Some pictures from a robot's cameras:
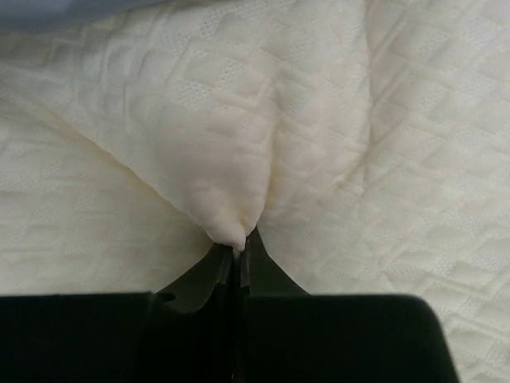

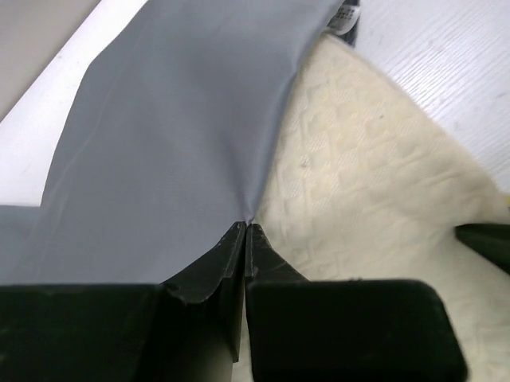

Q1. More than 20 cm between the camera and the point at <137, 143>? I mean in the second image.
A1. Yes.

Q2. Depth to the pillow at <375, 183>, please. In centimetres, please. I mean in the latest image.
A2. 14.9 cm.

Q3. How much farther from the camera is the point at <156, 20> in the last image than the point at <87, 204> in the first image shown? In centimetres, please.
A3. 13.0 cm.

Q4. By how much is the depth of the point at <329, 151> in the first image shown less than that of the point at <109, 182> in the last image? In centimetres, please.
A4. 13.4 cm.

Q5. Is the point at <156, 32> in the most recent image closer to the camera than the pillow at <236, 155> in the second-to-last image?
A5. No.

